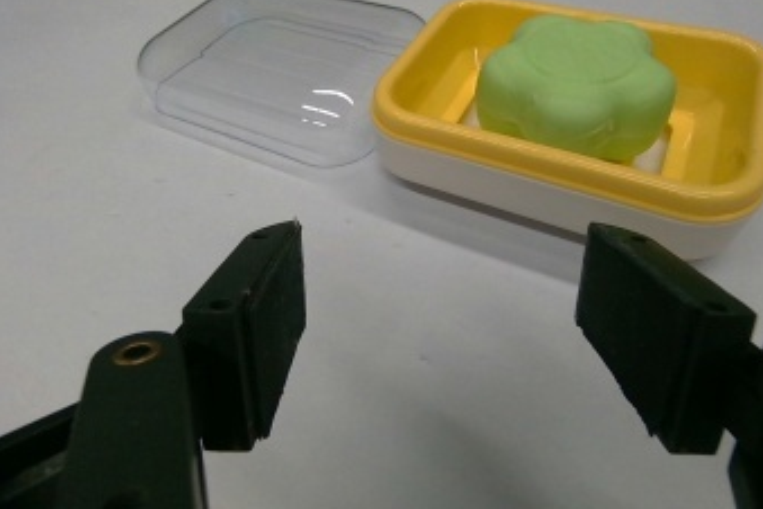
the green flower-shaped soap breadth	63 millimeters
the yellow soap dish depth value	170 millimeters
